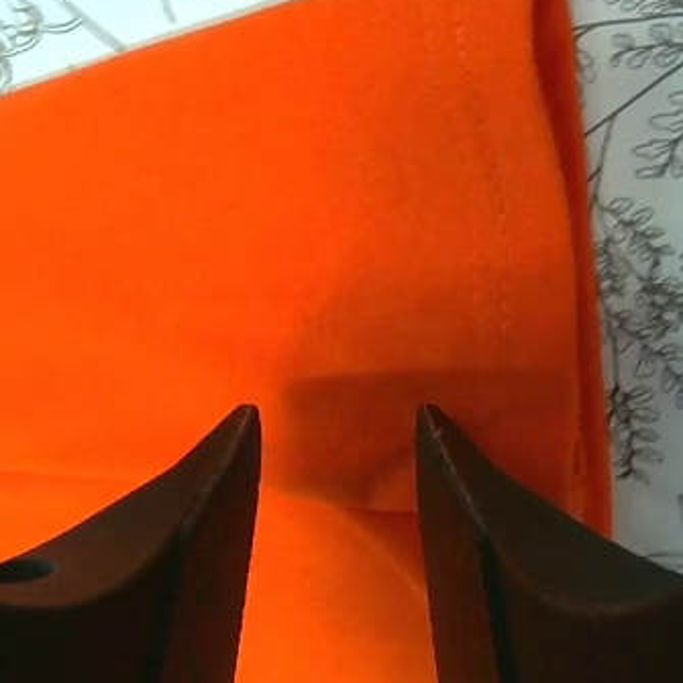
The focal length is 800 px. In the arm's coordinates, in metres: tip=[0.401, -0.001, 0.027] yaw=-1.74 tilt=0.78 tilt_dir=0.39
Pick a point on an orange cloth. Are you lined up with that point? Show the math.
Orange cloth: pixel (308, 208)
Where the gripper would land if lowered vertically: (358, 409)
Offset right in the image ≈ -0.010 m
Offset up in the image ≈ 0.039 m
Image right, in the arm's axes = (cos(yaw), sin(yaw)) = (cos(-1.74), sin(-1.74)) = (-0.168, -0.986)
Image up, in the arm's axes = (-sin(yaw), cos(yaw)) = (0.986, -0.168)
Move = offset right · image right + offset up · image up = -0.010 · (-0.168, -0.986) + 0.039 · (0.986, -0.168) = (0.040, 0.003) m
Goal = tip + move = (0.401, -0.001) + (0.040, 0.003) = (0.441, 0.002) m
Length of the move = √(0.040² + 0.003²) = 0.040 m
Lined up (within 0.02 m)? 0.040 ≥ 0.02, so no
